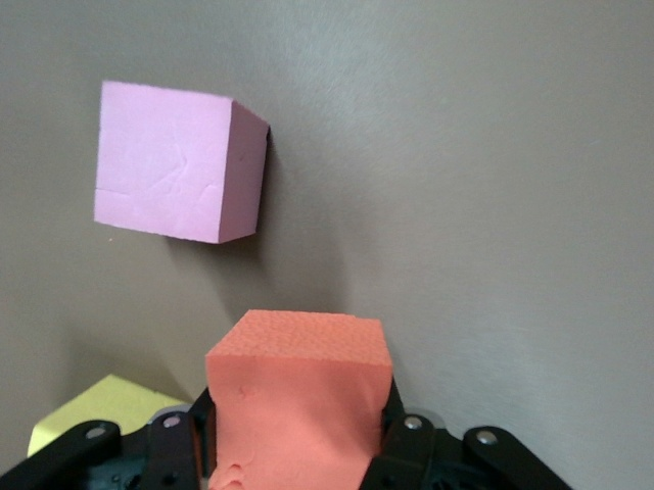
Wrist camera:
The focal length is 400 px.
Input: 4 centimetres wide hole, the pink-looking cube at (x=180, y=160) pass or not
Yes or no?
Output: No
